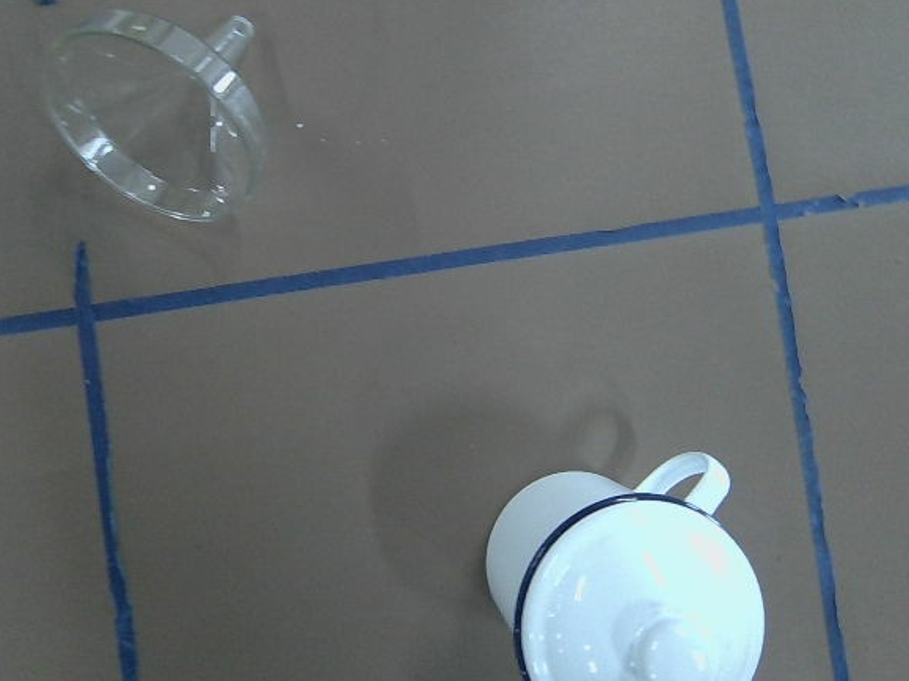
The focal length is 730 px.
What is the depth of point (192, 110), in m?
0.406
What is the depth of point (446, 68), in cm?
42.1
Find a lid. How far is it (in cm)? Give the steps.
Pixel: (638, 590)
Opposite edges: (522, 586), (759, 586)
Span in the image = 759 - 522 = 237 px
Real span ≈ 10.3 cm
Distance from the camera = focal length * real span / span in the image = 730 * 10.3 / 237 = 31.7 cm
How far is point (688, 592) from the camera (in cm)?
30.4
